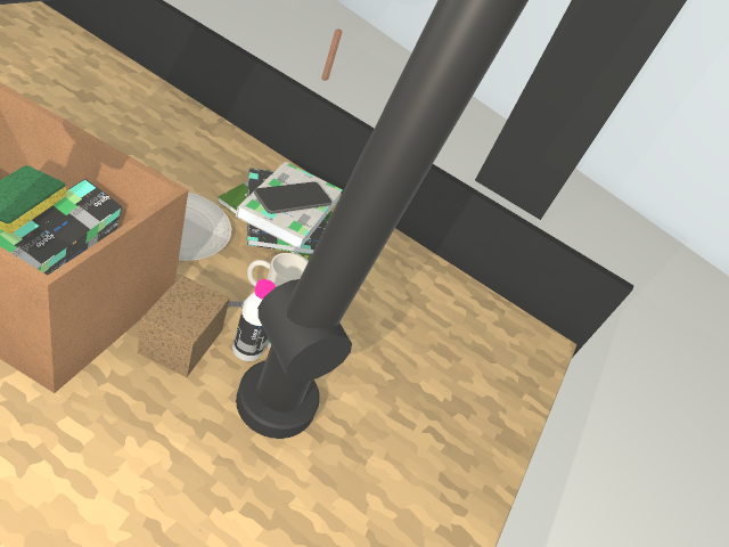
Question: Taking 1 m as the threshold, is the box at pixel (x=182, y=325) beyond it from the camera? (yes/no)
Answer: no

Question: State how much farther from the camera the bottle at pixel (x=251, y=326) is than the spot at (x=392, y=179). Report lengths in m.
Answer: Something like 0.290 m.

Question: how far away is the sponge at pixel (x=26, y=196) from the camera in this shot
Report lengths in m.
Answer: 0.812 m.

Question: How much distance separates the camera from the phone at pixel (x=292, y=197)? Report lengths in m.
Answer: It's roughly 1.198 m from the lens.

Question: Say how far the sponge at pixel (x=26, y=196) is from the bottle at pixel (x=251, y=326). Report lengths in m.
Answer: That's roughly 0.358 m.

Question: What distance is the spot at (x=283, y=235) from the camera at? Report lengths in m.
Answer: It's about 1.145 m away.

